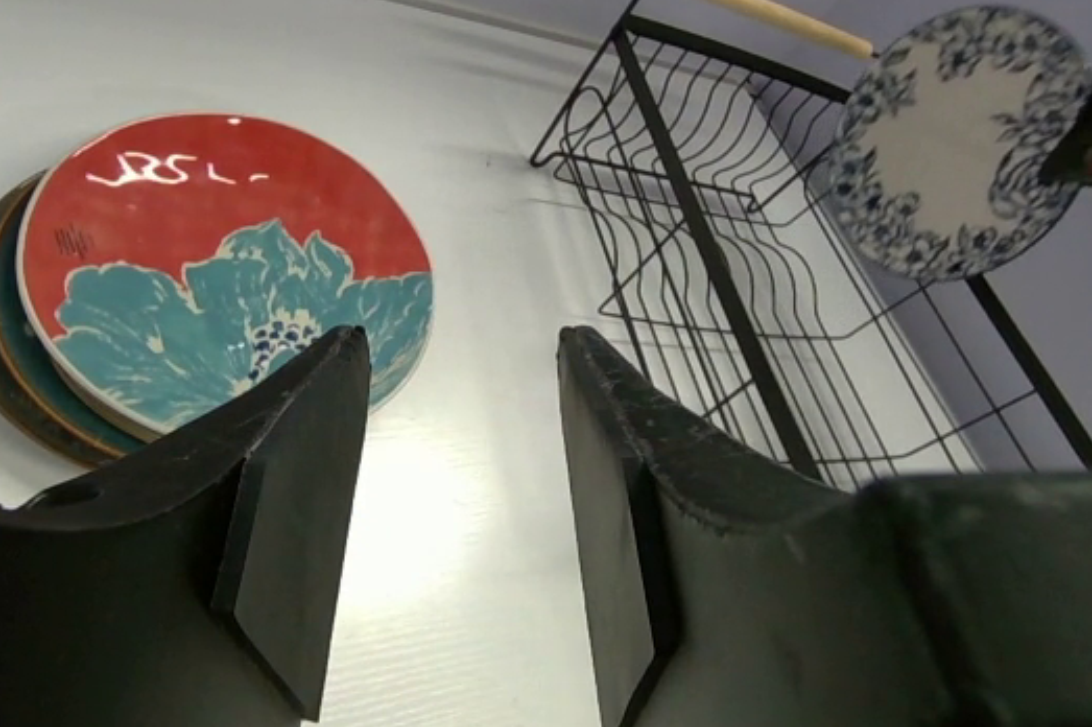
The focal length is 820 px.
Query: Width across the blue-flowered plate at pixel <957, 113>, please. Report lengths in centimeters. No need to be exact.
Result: 16
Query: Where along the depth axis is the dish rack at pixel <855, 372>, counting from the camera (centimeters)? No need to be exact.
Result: 76
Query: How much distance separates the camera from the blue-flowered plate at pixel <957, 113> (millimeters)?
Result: 626
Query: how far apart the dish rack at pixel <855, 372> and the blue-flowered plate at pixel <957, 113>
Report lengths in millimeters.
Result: 258
